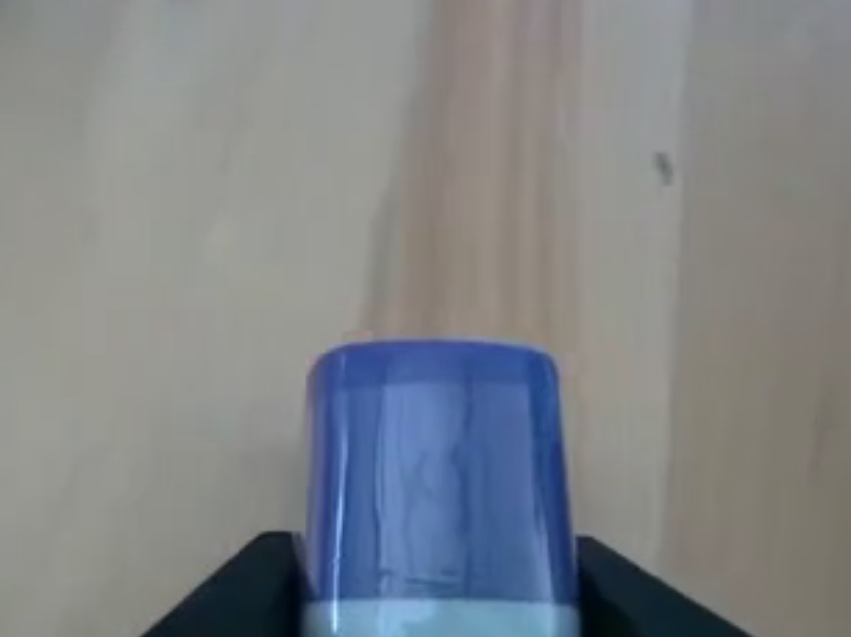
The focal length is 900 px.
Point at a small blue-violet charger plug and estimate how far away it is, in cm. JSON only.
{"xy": [432, 477], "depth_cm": 9.2}
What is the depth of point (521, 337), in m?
0.135
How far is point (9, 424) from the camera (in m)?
0.119
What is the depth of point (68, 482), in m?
0.118
